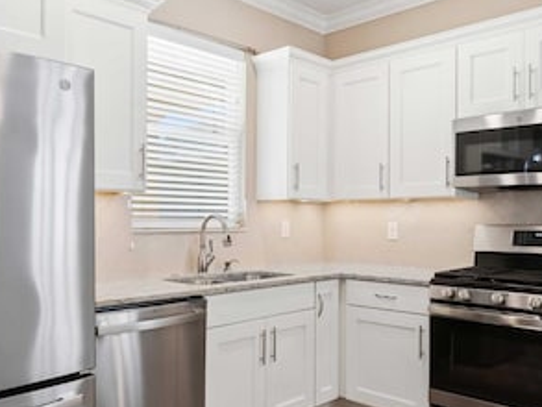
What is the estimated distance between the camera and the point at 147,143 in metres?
3.12

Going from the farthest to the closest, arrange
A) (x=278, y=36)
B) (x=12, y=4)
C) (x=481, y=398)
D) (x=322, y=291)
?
(x=278, y=36) → (x=322, y=291) → (x=481, y=398) → (x=12, y=4)

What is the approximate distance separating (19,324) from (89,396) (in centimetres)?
40

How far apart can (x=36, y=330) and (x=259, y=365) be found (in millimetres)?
1422

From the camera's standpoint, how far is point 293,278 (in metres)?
3.19

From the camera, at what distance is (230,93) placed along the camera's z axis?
378cm

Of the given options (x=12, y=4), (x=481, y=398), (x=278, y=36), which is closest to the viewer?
(x=12, y=4)

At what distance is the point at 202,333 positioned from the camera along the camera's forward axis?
271 cm

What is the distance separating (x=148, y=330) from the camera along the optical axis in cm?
249

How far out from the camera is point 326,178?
400 centimetres

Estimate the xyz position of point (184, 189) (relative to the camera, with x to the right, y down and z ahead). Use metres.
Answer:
(-0.53, -0.08, 3.47)

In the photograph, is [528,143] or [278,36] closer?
[528,143]

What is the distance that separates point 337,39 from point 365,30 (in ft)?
0.89

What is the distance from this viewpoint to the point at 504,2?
11.4ft

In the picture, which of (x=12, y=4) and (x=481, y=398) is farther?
(x=481, y=398)

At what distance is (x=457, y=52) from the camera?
333 centimetres

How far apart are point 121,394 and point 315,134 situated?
2217 millimetres

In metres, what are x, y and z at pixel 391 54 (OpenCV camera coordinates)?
(0.78, -0.96, 3.66)

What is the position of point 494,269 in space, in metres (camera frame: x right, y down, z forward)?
(1.31, 0.39, 3.29)

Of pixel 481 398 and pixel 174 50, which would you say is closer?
pixel 481 398

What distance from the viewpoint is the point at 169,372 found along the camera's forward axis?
8.43 ft

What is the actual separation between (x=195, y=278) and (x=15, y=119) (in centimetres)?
166

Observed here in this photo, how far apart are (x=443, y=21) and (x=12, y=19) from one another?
2702 mm
